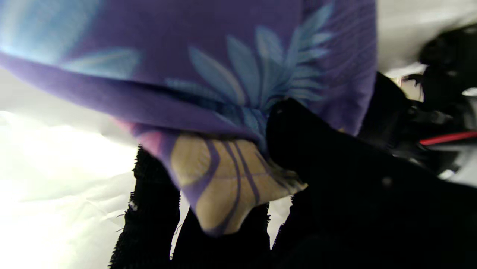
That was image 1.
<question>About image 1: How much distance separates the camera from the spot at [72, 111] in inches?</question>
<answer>Depth: 19.8in.</answer>
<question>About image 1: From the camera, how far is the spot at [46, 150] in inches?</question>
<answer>19.2in from the camera.</answer>
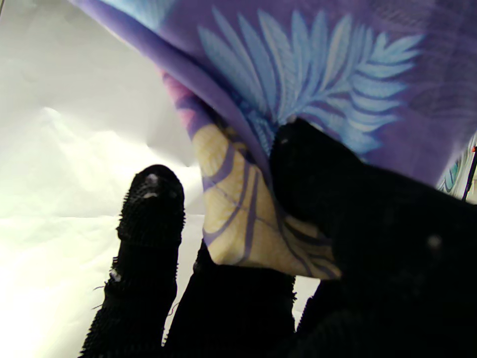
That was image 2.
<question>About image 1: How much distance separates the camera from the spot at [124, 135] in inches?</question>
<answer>It's roughly 24.1in from the lens.</answer>
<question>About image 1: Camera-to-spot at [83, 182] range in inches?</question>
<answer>Its depth is about 23.1in.</answer>
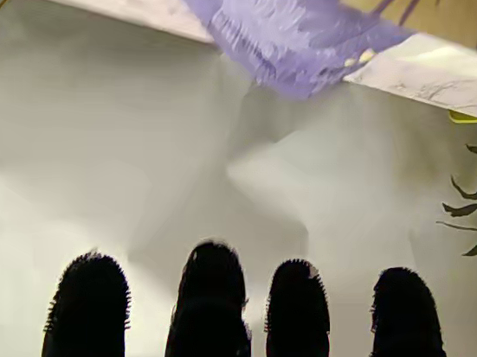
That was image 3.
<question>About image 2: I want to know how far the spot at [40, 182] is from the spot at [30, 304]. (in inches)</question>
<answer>~11.7in</answer>
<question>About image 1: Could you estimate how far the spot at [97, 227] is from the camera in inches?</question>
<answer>Depth: 26.0in.</answer>
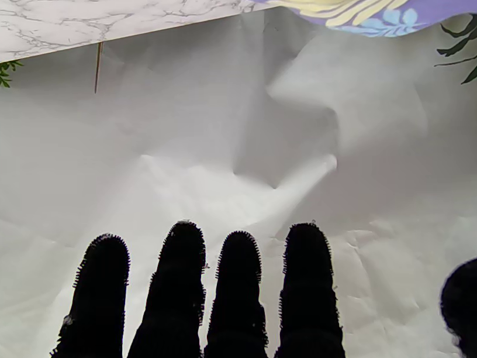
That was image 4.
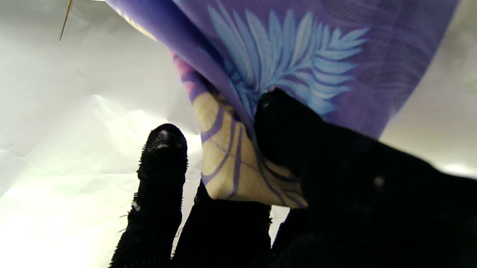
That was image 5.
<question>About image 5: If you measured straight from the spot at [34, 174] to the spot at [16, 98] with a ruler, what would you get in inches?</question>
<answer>~7.1in</answer>
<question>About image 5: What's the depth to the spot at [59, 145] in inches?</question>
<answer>Somewhere near 19.5in.</answer>
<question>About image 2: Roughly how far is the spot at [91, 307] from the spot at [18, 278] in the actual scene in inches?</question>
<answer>About 8.1in apart.</answer>
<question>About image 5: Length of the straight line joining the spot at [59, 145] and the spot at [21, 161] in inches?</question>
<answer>It's about 3.2in.</answer>
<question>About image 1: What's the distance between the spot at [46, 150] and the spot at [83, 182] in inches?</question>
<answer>Estimated: 5.5in.</answer>
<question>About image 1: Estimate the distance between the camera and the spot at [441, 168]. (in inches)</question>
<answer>Its depth is about 5.8in.</answer>
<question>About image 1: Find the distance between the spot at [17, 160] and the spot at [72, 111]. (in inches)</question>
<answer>About 6.1in.</answer>
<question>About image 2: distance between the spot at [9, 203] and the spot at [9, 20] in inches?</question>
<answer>Around 12.5in.</answer>
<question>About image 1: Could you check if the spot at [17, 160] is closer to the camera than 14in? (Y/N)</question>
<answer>N</answer>
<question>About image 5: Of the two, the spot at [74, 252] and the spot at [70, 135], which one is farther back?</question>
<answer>The spot at [74, 252].</answer>
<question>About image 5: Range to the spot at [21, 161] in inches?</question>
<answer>Around 18.2in.</answer>
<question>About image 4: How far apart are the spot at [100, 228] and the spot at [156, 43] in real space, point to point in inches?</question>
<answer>About 14.4in.</answer>
